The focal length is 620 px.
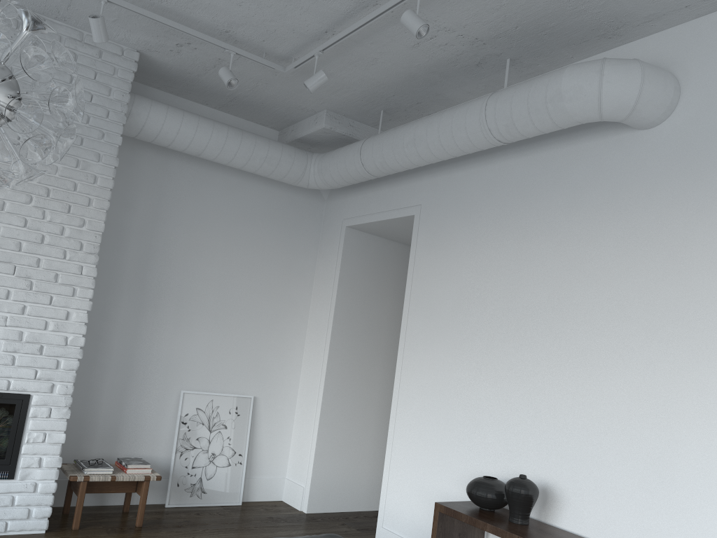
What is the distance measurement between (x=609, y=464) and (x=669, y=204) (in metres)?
1.30

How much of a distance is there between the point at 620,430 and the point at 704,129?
4.94 feet

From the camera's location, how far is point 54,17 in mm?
3989

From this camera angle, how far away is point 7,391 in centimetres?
379

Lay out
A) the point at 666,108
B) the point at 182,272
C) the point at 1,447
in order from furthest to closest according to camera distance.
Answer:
the point at 182,272
the point at 1,447
the point at 666,108

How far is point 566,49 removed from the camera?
3556 millimetres

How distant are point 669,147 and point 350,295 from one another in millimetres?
2998

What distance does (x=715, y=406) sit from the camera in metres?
2.70

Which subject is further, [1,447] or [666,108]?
[1,447]

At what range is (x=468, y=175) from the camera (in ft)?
14.0

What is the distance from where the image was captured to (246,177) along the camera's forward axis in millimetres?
5376

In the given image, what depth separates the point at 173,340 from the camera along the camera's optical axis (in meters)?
4.97

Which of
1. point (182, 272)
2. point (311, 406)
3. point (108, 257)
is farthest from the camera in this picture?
point (311, 406)

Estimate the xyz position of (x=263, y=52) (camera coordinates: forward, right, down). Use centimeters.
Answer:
(409, -62, -142)

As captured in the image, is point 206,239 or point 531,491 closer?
point 531,491

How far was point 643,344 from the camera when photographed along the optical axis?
3018 millimetres

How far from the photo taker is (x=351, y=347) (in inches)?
215

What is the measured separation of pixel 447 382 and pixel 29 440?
264 centimetres

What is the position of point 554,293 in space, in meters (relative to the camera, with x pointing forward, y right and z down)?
(3.50, 1.11, 0.14)

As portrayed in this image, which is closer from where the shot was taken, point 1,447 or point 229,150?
point 1,447

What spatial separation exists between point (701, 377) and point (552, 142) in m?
1.60

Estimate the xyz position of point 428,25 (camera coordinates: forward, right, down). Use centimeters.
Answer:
(298, 33, -117)

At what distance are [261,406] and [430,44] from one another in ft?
10.8
